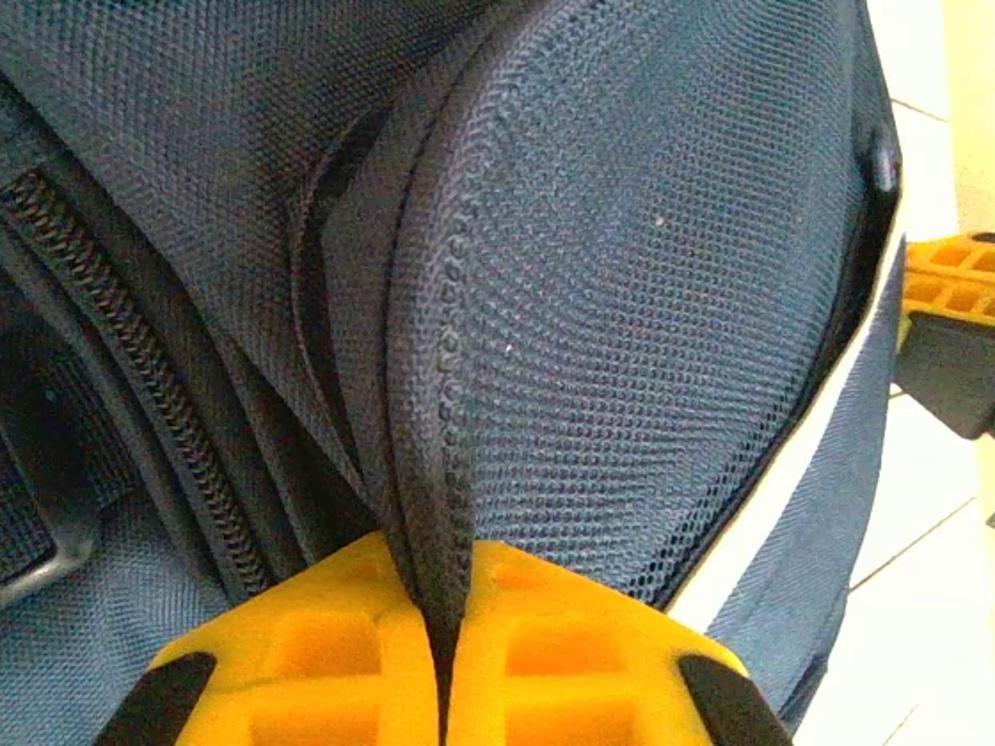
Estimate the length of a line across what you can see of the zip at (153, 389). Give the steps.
Actual size ≈ 6.1 cm
Edge pixels: (19, 180), (264, 561)
Size in pixels = √((264 − 19)² + (561 − 180)²) = 453 px
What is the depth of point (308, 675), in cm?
6.6
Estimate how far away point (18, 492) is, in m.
0.099
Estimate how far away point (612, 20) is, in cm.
9.9
